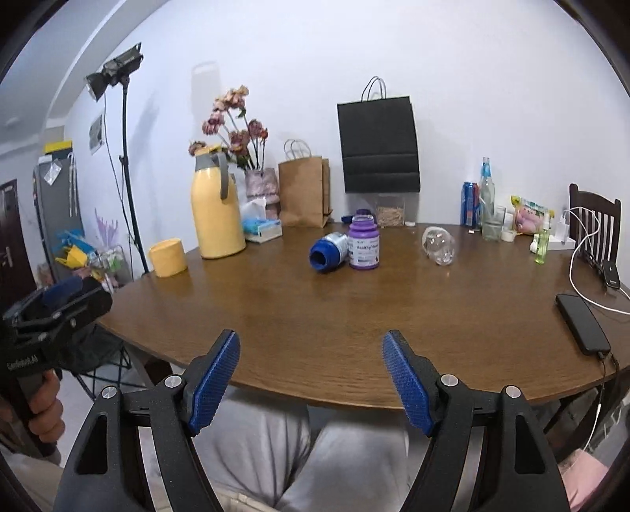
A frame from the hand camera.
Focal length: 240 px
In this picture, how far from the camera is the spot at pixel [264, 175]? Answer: Roughly 86.3 cm from the viewpoint.
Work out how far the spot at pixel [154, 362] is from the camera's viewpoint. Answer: The spot at pixel [154, 362] sits about 46.4 cm away.
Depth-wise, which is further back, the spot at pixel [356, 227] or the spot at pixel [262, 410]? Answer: That's the spot at pixel [356, 227].
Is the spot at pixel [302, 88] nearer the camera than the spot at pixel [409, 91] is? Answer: Nope.
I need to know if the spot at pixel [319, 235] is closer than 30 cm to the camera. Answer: Nope.
